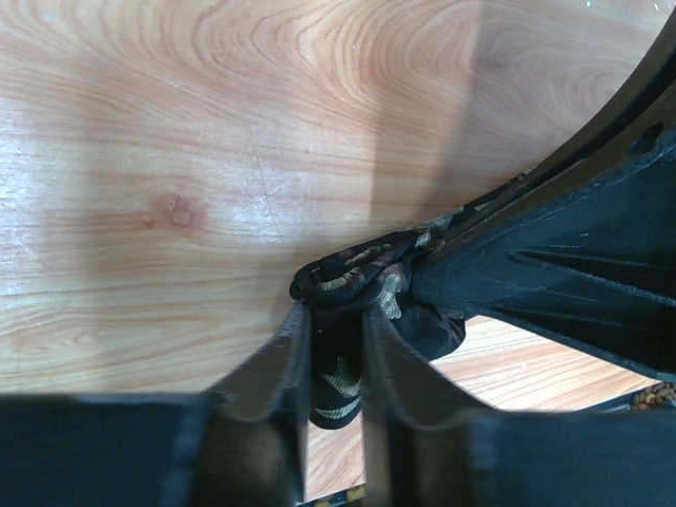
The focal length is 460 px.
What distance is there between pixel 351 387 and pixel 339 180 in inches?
2.63

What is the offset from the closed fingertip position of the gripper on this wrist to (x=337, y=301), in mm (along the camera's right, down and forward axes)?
(0, -5, -17)

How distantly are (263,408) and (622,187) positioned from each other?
97 mm

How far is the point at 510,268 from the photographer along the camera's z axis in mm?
131

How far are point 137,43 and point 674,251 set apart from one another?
14.7cm

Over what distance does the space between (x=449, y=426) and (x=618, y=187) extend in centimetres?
9.4

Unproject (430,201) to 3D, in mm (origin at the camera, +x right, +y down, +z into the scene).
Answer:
(35, -20, 173)

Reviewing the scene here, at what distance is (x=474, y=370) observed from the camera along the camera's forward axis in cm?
20.8

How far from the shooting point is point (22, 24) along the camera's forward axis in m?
0.106

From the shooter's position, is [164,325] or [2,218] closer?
[2,218]

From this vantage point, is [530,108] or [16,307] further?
[530,108]

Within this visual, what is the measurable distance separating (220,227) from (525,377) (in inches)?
6.80

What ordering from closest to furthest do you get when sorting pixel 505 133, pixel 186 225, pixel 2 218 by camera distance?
pixel 2 218, pixel 186 225, pixel 505 133

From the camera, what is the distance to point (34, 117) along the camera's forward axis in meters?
0.111

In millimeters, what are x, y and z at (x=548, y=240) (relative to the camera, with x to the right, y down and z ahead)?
(57, -4, 123)

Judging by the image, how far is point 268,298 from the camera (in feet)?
0.496

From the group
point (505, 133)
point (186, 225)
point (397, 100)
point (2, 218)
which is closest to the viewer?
point (2, 218)

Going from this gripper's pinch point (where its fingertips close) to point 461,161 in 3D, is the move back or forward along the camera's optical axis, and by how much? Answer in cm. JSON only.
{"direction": "forward", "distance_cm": 2.6}

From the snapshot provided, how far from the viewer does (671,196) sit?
4.18 inches

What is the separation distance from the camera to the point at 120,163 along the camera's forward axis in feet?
0.400

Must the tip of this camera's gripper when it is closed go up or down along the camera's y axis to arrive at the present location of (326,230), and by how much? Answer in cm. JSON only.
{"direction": "up", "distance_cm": 2.6}

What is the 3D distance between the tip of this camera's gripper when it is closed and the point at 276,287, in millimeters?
22

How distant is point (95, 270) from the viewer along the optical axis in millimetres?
125

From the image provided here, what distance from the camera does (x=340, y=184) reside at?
0.154 meters

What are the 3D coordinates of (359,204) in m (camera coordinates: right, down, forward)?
(0.008, -0.017, 0.159)

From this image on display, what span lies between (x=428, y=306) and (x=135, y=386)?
3.70 inches

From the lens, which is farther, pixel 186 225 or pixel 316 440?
pixel 316 440
